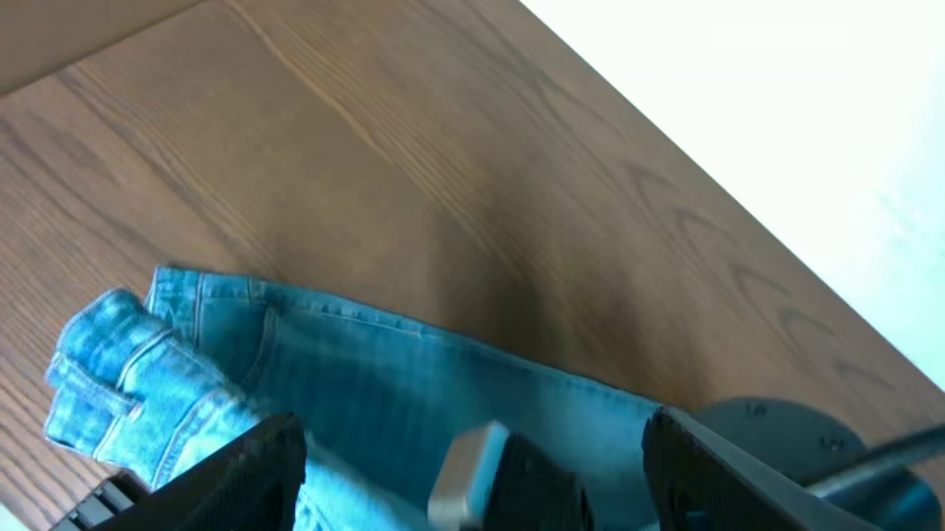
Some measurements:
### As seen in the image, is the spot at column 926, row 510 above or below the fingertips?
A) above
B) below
B

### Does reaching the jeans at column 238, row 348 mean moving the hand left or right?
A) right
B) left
B

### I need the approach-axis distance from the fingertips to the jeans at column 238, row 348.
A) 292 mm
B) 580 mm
A

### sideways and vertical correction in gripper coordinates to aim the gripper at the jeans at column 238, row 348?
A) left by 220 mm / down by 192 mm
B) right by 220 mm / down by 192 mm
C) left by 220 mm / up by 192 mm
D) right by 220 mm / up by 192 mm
A

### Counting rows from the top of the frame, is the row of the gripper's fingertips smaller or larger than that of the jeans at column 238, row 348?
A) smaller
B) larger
B

